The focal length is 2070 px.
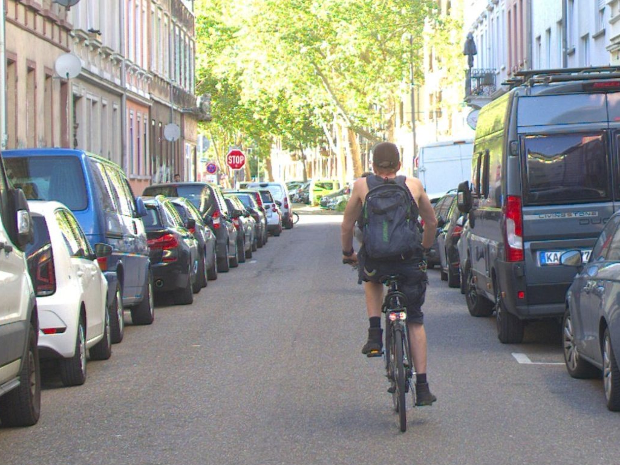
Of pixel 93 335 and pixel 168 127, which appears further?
pixel 168 127

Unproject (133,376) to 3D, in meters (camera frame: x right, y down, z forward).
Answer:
(-1.45, 1.18, 17.13)

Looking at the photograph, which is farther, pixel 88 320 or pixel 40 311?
pixel 88 320

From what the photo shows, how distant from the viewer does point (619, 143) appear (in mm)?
18844

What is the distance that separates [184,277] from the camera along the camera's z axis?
27.0 meters

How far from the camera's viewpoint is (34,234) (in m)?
13.3

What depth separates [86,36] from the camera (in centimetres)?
4826

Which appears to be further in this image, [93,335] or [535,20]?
[535,20]

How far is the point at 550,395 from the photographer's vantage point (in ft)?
50.5

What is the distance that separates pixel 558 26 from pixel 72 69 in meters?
16.4

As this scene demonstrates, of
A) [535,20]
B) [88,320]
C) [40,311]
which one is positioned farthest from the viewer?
[535,20]

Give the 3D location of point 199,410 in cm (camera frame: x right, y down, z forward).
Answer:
(-76, 122, 1437)

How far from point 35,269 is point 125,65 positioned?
43.3 meters

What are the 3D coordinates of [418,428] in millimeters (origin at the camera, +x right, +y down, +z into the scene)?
(652, 1174, 12489)

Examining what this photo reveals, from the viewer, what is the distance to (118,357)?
1875 centimetres

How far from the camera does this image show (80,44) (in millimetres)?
47331

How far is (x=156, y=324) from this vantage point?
23.6 m

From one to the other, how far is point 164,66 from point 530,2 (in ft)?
39.8

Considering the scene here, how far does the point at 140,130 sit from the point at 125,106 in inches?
134

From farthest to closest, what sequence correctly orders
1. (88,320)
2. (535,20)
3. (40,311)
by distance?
(535,20)
(88,320)
(40,311)

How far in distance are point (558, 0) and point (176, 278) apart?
31.6 metres

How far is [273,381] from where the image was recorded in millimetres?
16069

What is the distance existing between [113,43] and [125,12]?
11.8 feet
